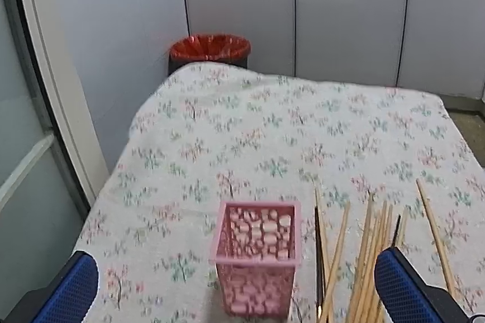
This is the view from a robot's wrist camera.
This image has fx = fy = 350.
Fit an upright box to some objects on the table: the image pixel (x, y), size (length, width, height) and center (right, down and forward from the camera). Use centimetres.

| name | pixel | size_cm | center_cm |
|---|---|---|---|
| pink plastic basket | [256, 255] | [8.0, 7.6, 9.8] | [1.6, 10.0, 33.2] |

